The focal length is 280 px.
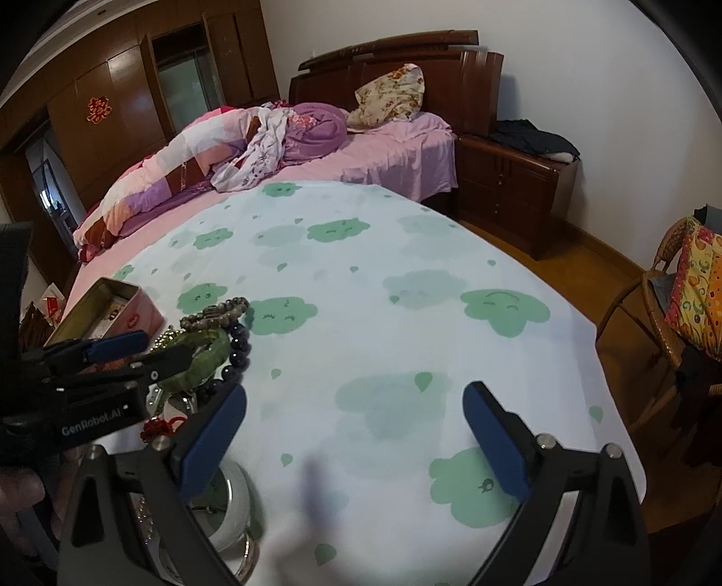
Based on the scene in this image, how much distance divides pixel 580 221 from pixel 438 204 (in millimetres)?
824

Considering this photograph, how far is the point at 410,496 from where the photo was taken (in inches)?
4.52

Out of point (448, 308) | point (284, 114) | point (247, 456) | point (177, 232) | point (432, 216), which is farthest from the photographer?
point (284, 114)

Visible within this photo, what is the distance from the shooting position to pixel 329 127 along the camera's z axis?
0.998m

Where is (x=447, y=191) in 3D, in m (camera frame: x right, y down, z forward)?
(0.487, -0.592, 1.267)

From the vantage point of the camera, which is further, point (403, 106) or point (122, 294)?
point (403, 106)

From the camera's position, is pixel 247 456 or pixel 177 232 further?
pixel 177 232

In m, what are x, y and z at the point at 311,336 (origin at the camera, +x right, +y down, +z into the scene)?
(-0.031, 0.022, 0.205)

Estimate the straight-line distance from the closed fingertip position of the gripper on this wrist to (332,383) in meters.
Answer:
0.049

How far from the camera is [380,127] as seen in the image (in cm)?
118.8

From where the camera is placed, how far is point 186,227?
1.277 feet

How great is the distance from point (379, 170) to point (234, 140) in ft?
2.050

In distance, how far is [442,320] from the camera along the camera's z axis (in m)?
0.187

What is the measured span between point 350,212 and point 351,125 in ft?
4.368

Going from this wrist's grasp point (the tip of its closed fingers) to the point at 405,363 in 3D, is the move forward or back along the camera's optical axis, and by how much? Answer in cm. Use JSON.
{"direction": "forward", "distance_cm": 4.3}

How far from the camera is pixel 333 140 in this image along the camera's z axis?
3.395 ft

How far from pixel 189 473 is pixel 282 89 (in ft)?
12.179

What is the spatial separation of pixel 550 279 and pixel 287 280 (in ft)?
3.883

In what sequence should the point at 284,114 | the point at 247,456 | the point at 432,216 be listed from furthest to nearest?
the point at 284,114
the point at 432,216
the point at 247,456

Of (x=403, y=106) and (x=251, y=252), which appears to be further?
(x=403, y=106)

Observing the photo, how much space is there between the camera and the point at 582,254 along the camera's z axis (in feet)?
3.449

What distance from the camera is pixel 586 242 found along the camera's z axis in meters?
1.057

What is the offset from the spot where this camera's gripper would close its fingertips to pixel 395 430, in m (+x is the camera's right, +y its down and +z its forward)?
(0.023, 0.033, 0.014)

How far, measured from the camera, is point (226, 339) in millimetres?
198

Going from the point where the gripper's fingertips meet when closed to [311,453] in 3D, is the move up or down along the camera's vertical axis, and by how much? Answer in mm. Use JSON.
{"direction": "down", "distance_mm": 49}

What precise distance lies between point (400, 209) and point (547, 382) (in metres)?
0.240

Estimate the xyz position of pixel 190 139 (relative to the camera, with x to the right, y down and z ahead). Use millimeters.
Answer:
(-659, -685, 827)
